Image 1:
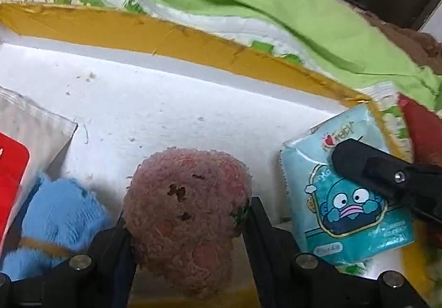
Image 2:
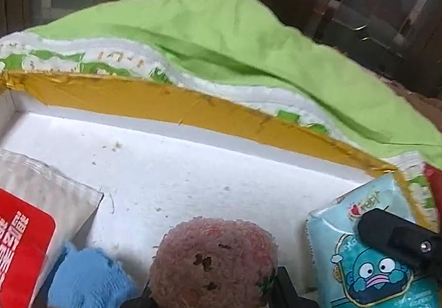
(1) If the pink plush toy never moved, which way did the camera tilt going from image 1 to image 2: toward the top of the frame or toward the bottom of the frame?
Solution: toward the top of the frame
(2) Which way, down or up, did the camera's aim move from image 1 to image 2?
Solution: up
